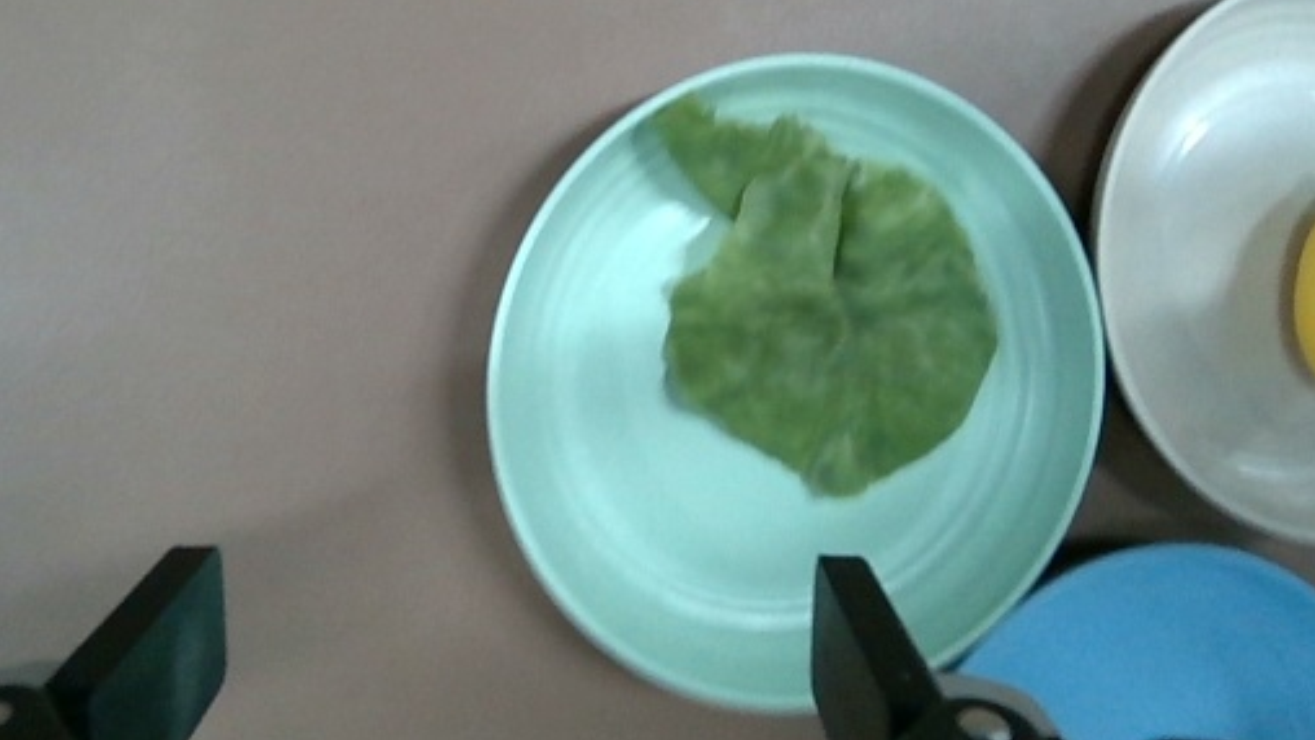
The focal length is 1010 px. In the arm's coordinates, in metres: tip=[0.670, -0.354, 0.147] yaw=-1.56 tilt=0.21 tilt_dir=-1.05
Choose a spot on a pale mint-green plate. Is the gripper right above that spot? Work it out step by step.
Pale mint-green plate: pixel (674, 542)
Spot straight below the gripper: (462, 433)
Gap right in the picture ~ 0.064 m
Gap up in the picture ~ -0.035 m
Picture right, in the arm's axes = (cos(yaw), sin(yaw)) = (cos(-1.56), sin(-1.56)) = (0.011, -1.000)
Picture up, in the arm's axes = (-sin(yaw), cos(yaw)) = (1.000, 0.011)
Move = gap right * picture right + gap up * picture up = 0.064 * (0.011, -1.000) + (-0.035) * (1.000, 0.011) = (-0.034, -0.064) m
Goal = tip + move = (0.670, -0.354) + (-0.034, -0.064) = (0.636, -0.418) m
Length of the move = sqrt((-0.034)**2 + (-0.064)**2) = 0.072 m
Lined up (within 0.02 m)? 0.072 >= 0.02, so no
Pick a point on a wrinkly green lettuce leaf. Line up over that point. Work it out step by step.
Wrinkly green lettuce leaf: pixel (829, 335)
Spot straight below the gripper: (462, 433)
Gap right in the picture ~ 0.111 m
Gap up in the picture ~ 0.029 m
Picture right, in the arm's axes = (cos(yaw), sin(yaw)) = (cos(-1.56), sin(-1.56)) = (0.011, -1.000)
Picture up, in the arm's axes = (-sin(yaw), cos(yaw)) = (1.000, 0.011)
Move = gap right * picture right + gap up * picture up = 0.111 * (0.011, -1.000) + 0.029 * (1.000, 0.011) = (0.030, -0.111) m
Goal = tip + move = (0.670, -0.354) + (0.030, -0.111) = (0.700, -0.465) m
Length of the move = sqrt(0.030**2 + (-0.111)**2) = 0.115 m
Lined up to begin with (within 0.02 m)? 0.115 >= 0.02, so no
